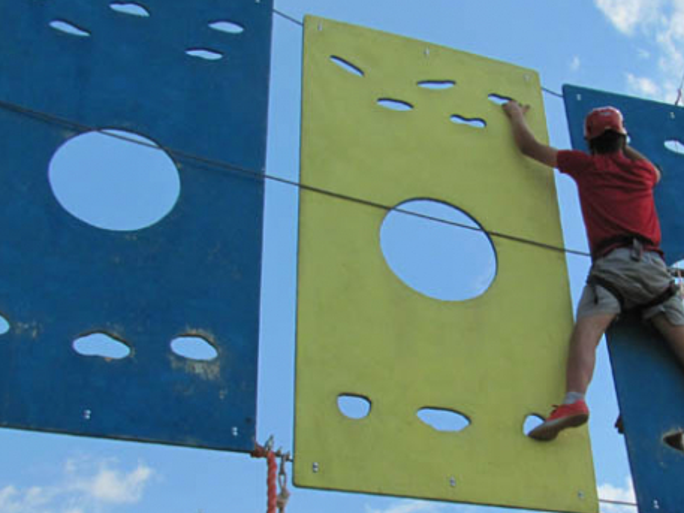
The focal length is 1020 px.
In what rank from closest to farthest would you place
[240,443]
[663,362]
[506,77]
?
[240,443] < [663,362] < [506,77]

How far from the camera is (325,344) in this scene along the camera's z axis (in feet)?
12.3

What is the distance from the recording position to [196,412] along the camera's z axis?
3457 mm

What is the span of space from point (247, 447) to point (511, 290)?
134cm

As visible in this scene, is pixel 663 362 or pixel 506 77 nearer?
pixel 663 362

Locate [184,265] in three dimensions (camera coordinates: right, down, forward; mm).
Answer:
(-568, 35, 3784)

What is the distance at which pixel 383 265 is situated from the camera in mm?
4044

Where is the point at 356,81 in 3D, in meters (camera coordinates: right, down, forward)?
(0.07, -0.77, 4.56)

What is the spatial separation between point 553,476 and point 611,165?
1.51 metres

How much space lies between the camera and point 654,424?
3958 millimetres

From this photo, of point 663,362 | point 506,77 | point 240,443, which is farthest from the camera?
point 506,77

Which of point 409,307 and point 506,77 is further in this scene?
point 506,77

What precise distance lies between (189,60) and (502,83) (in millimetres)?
1485

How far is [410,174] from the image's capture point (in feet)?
14.3

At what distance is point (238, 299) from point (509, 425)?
1106 millimetres

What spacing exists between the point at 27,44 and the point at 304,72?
112 cm

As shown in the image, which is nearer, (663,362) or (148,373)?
(148,373)

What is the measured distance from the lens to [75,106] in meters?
4.04

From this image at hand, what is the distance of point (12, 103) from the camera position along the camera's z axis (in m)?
3.92

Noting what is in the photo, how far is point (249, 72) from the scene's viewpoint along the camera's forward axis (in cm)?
439

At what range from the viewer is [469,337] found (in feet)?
13.0

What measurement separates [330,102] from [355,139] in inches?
8.5

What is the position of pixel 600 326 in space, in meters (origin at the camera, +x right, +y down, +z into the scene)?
(1.04, 0.28, 4.03)
